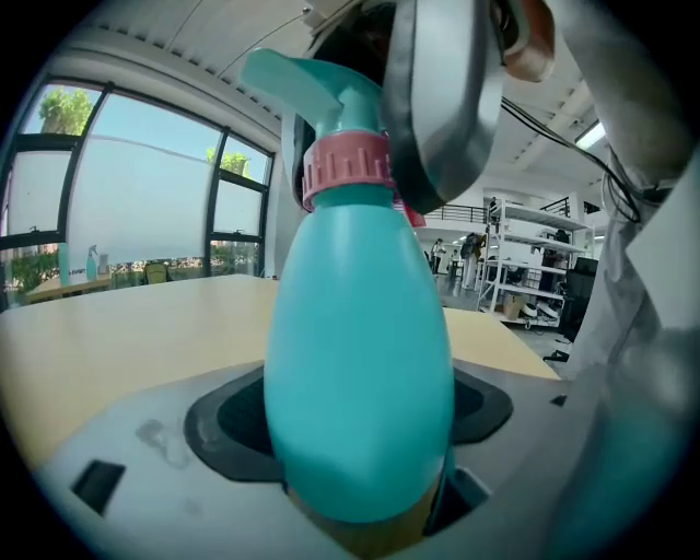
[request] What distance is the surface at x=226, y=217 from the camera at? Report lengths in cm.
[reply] ~190 centimetres.
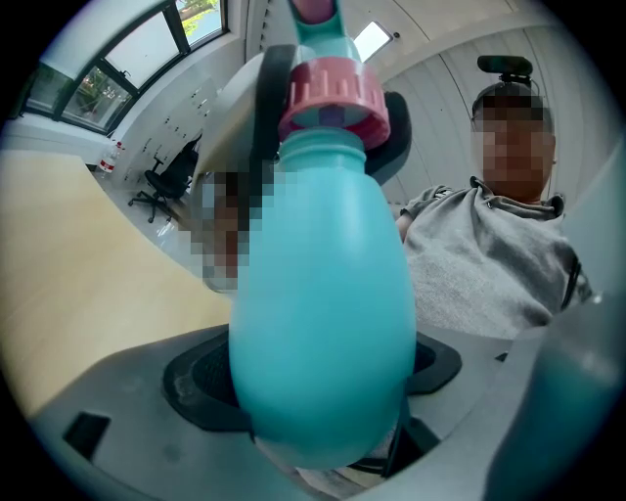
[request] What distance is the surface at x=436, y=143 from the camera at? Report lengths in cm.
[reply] ~112 centimetres.
